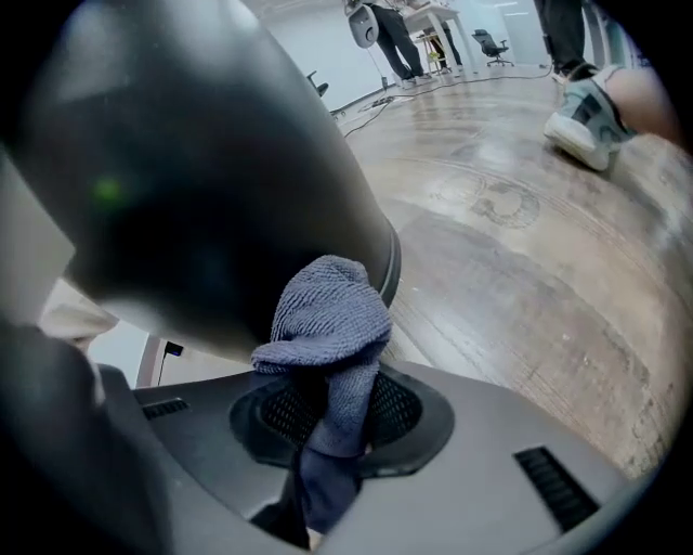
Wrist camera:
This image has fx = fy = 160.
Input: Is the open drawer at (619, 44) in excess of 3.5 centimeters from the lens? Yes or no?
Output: I can't spot any open drawer.
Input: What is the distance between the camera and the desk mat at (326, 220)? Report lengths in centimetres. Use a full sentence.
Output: I can't spot any desk mat.
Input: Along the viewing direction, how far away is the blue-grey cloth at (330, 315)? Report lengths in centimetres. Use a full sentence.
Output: Looking through the camera, the blue-grey cloth at (330, 315) is about 7.2 centimeters away.
